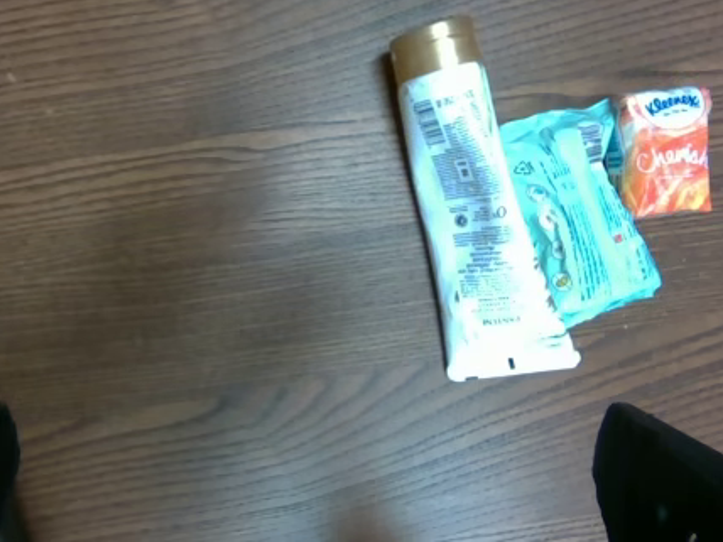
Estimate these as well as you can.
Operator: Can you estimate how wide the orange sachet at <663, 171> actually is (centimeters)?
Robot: roughly 4.7 cm
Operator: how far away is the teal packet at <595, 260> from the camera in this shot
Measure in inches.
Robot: It's about 12.6 in away.
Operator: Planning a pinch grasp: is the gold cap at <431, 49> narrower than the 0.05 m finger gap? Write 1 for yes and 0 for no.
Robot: 1
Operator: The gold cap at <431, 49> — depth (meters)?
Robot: I'd say 0.296 m.
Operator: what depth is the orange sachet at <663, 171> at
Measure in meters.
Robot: The orange sachet at <663, 171> sits about 0.312 m away.
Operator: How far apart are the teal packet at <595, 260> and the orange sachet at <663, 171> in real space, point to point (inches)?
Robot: It's about 2.5 in.
